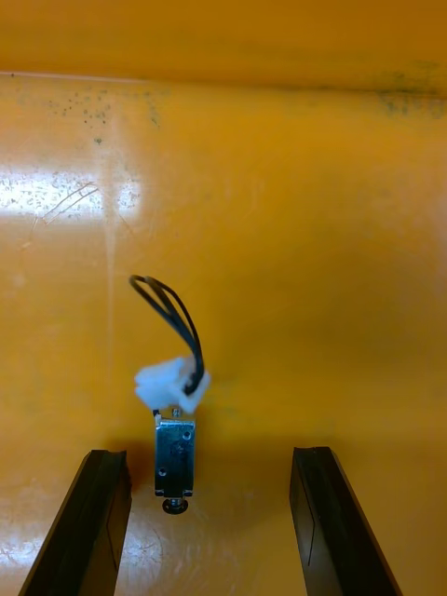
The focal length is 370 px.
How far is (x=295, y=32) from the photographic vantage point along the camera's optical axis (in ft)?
0.248

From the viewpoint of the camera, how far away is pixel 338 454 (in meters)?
0.106

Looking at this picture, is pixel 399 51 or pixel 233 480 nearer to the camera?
pixel 399 51

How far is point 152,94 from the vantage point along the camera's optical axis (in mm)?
94

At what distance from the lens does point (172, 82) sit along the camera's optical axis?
0.307 feet

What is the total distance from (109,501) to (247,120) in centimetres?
9.8

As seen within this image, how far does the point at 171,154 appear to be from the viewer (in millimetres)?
96

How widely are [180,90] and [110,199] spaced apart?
3.3 centimetres

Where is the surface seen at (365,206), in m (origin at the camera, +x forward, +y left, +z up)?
(0.098, -0.041, 0.022)

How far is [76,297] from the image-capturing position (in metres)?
0.099

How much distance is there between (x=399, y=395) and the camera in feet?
0.342

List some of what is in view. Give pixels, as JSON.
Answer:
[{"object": "looped black cable", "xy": [171, 313]}]

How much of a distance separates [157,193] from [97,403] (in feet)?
0.200

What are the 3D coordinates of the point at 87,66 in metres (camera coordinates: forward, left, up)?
(0.090, 0.032, 0.055)

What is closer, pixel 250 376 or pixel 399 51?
pixel 399 51

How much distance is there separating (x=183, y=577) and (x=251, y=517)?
2.8 centimetres

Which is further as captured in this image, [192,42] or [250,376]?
[250,376]

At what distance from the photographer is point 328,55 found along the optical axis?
0.269 feet
